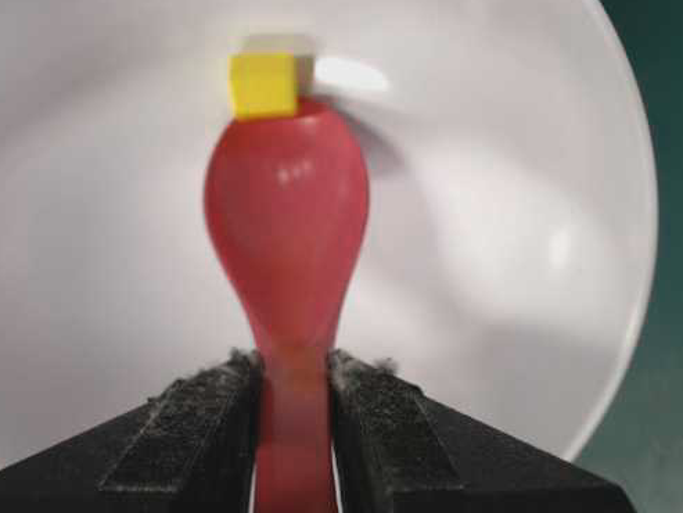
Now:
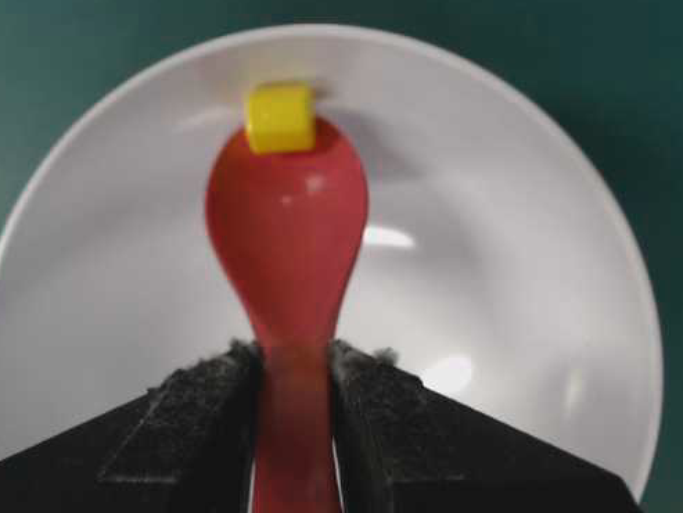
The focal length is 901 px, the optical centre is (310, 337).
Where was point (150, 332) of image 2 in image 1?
[82, 174]
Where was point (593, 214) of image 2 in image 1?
[593, 59]
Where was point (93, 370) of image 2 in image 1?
[19, 222]
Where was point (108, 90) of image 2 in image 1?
out of view
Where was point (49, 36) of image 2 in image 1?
out of view
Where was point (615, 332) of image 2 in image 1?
[606, 198]
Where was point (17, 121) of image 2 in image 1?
out of view
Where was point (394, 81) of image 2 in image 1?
out of view
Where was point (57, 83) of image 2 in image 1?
out of view
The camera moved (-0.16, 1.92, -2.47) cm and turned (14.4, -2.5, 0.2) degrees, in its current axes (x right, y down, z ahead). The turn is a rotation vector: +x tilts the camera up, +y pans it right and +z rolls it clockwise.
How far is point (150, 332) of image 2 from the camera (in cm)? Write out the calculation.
In image 1: (82, 174)
Lens distortion: small
With the camera's turn undone = (82, 174) rotated by (-14.4, 2.5, -0.2) degrees = (126, 404)
Parallax in y = 404 - 332 = 72 px
Pixels from centre = 404 - 337 = 67 px
Depth = (focal length × move down - pixels from centre × move ahead) / parallax = (901 × 1.92 - 67 × (-2.47)) / 72 = (1729.92 - (-165.49)) / 72 = 1895.41 / 72 = 26.3 cm
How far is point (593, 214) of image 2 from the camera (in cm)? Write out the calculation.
In image 1: (593, 59)
Lens distortion: small
With the camera's turn undone = (593, 59) rotated by (-14.4, 2.5, -0.2) degrees = (623, 291)
Parallax in y = 291 - 214 = 77 px
Pixels from centre = 291 - 337 = -46 px
Depth = (focal length × move down - pixels from centre × move ahead) / parallax = (901 × 1.92 - (-46) × (-2.47)) / 77 = (1729.92 - 113.62) / 77 = 1616.3 / 77 = 21.0 cm
